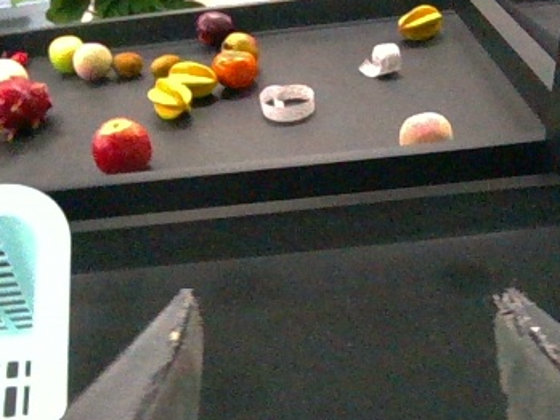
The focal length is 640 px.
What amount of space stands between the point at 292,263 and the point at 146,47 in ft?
2.950

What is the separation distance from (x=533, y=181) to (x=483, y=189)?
70mm

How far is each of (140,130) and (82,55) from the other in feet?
1.332

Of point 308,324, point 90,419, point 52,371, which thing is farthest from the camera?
point 308,324

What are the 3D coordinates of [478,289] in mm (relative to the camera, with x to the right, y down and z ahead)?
(235, 93, 760)

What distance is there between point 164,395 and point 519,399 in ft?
0.160

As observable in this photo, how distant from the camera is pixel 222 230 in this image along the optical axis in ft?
2.720

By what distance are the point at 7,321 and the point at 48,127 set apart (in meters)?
0.819

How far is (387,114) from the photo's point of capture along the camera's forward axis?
3.740 ft

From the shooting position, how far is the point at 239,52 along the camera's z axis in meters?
1.307

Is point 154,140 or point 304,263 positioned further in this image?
point 154,140

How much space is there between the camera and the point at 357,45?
1.420 meters

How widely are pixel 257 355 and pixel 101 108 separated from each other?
72.6 cm

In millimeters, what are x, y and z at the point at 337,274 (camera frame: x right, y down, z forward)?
(72, 80, 804)

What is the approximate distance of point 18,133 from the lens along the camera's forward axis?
1.188 m

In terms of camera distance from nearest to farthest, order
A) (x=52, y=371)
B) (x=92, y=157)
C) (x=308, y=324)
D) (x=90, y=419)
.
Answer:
1. (x=90, y=419)
2. (x=52, y=371)
3. (x=308, y=324)
4. (x=92, y=157)

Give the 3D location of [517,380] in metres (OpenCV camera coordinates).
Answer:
(0.034, 0.024, 0.092)

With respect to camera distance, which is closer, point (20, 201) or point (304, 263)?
point (20, 201)

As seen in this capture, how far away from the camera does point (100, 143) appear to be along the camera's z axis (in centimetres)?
102.4

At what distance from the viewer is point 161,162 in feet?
3.499

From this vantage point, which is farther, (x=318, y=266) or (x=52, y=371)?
(x=318, y=266)

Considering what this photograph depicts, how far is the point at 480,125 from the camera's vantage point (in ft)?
3.541

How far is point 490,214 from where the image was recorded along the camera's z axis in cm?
83.7
